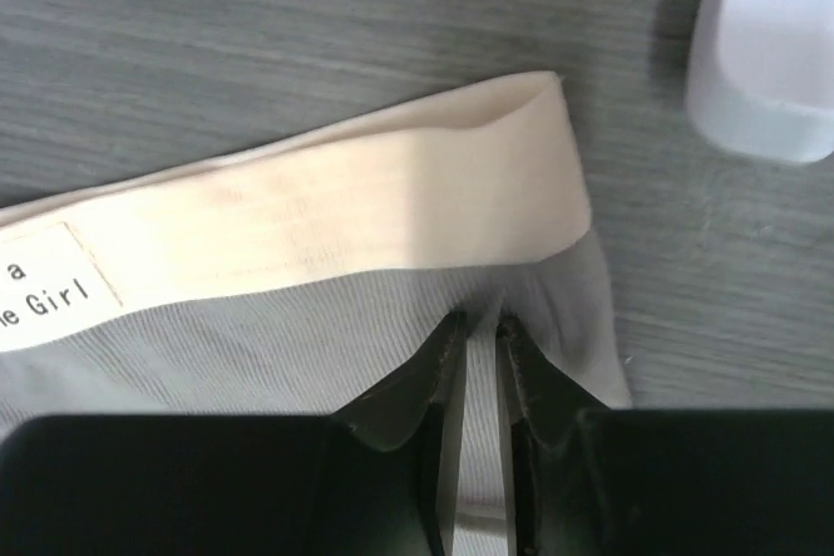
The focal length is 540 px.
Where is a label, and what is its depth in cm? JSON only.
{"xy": [39, 295], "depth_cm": 15.1}
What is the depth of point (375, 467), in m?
0.045
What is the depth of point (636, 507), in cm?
3.1
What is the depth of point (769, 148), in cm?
9.7
